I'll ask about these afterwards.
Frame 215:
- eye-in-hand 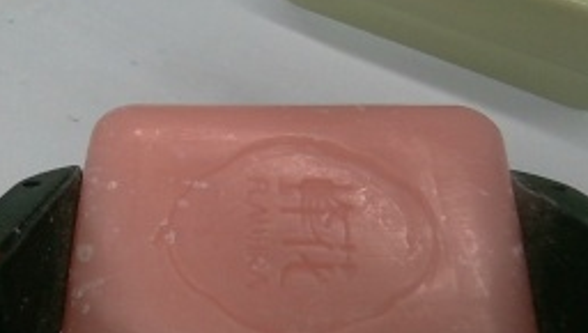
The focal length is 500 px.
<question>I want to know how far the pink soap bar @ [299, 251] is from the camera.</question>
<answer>8.0 centimetres</answer>
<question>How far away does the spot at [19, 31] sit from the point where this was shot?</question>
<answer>16.8 centimetres</answer>
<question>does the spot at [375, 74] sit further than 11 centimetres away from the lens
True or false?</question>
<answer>True</answer>
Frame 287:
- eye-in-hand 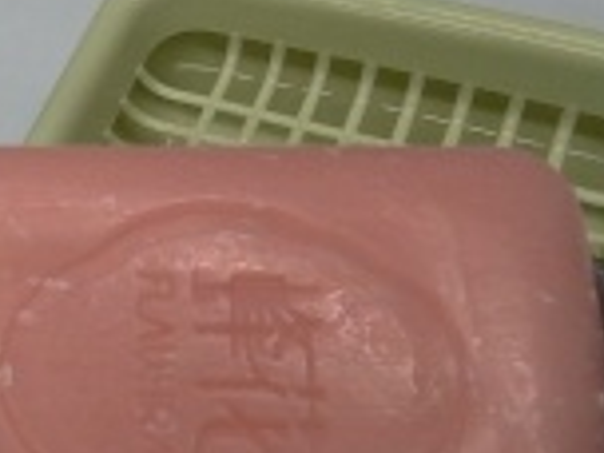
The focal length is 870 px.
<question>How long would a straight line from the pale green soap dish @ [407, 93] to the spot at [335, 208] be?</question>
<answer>10.4 centimetres</answer>
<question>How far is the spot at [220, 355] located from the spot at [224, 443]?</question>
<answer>0.8 centimetres</answer>
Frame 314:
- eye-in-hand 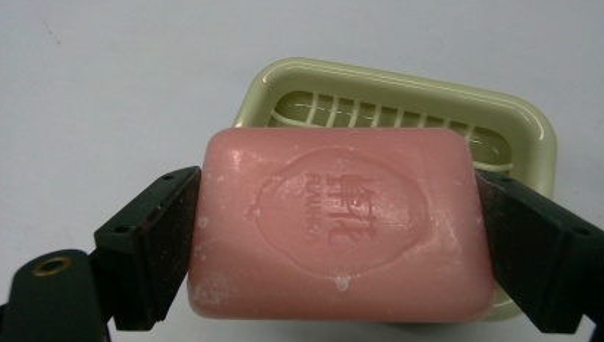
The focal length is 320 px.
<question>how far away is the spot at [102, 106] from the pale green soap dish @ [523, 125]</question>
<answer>21.9 centimetres</answer>
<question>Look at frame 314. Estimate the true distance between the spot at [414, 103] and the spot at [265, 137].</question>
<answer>7.6 centimetres</answer>
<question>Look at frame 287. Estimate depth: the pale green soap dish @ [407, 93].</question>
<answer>18.8 centimetres</answer>
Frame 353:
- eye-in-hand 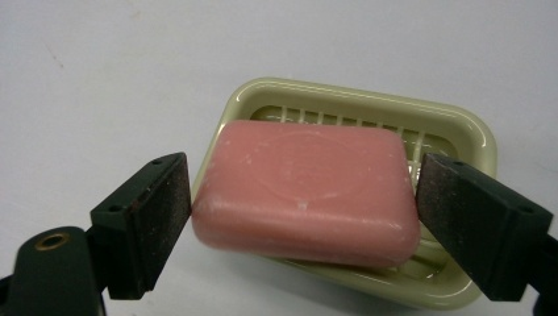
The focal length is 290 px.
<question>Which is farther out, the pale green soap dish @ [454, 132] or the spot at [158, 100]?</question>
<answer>The spot at [158, 100]</answer>
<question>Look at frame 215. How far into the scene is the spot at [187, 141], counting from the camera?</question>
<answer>8.6 centimetres</answer>
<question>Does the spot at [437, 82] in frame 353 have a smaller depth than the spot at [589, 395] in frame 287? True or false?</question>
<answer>False</answer>
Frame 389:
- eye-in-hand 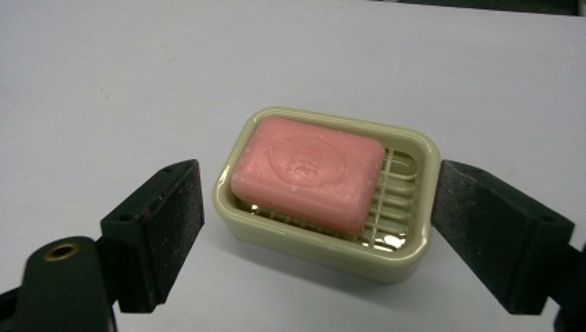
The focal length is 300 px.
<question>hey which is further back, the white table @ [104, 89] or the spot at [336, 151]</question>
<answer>The white table @ [104, 89]</answer>
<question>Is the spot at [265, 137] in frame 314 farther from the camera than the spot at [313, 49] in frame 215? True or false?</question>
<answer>False</answer>
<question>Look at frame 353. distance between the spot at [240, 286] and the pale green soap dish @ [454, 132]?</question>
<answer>12.4 centimetres</answer>
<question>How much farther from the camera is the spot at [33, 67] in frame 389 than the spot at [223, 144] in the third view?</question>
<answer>23.3 centimetres</answer>
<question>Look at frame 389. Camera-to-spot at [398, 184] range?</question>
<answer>18.1 centimetres</answer>
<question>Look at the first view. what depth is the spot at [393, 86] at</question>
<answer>15.6 centimetres</answer>
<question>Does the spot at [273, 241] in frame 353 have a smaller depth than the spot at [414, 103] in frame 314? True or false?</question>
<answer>True</answer>
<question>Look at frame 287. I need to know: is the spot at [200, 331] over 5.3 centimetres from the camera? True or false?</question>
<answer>True</answer>
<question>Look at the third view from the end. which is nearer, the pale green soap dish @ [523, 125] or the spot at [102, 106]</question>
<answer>The pale green soap dish @ [523, 125]</answer>
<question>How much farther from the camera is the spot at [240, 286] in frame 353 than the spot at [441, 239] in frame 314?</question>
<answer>6.4 centimetres</answer>
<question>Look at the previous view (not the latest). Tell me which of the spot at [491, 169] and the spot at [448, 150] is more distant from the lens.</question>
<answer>The spot at [448, 150]</answer>
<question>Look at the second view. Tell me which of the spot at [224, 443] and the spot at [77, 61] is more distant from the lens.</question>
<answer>The spot at [77, 61]</answer>
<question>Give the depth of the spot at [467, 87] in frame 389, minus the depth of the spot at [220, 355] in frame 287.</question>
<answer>14.9 centimetres</answer>
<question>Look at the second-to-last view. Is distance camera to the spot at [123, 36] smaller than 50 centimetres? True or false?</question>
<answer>True</answer>
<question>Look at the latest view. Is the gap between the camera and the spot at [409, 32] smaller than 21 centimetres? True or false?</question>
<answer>False</answer>
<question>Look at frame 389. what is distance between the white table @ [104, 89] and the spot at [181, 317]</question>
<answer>23.1 centimetres</answer>
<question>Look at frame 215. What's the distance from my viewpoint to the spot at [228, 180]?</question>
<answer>8.4 centimetres</answer>
